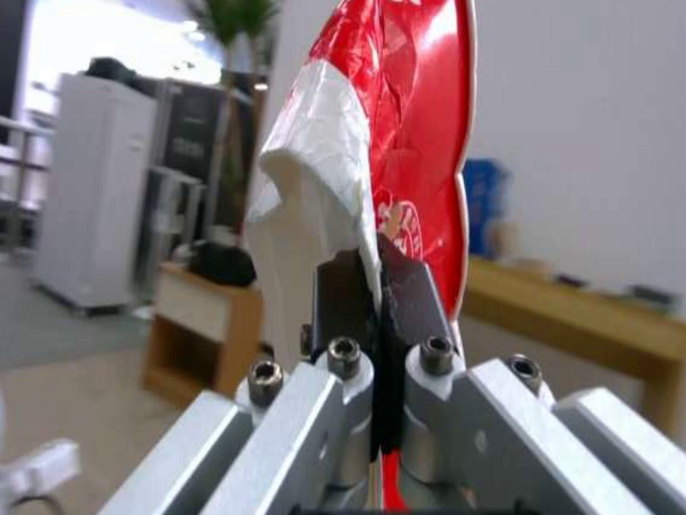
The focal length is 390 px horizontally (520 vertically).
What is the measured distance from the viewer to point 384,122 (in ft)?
0.45

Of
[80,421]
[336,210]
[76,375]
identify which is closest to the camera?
[336,210]

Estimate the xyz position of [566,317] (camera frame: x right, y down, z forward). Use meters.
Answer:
(0.916, 0.186, 1.644)

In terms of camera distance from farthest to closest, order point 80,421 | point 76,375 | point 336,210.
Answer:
1. point 76,375
2. point 80,421
3. point 336,210

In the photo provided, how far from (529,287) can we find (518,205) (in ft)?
1.79

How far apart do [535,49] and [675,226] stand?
860mm

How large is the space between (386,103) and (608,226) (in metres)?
2.10

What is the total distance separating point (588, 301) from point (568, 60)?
0.97 m

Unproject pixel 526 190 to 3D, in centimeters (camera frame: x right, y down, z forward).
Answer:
(91.3, -25.2, 199.3)

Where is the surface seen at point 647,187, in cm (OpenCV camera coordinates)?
(135.2, -23.4, 178.6)

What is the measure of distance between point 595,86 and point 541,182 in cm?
39.4

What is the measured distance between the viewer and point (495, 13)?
5.975 feet

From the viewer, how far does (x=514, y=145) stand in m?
2.02

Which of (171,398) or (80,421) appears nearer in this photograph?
(80,421)

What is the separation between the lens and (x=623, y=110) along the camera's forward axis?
1827 millimetres

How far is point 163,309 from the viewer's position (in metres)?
1.78

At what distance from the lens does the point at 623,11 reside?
184.4cm

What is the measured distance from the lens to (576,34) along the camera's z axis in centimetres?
191.7

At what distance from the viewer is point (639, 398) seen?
178.0 cm

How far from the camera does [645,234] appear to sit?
5.872 feet

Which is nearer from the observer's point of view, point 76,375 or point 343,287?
point 343,287

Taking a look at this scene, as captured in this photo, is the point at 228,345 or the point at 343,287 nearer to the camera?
the point at 343,287

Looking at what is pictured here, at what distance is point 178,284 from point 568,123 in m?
1.93
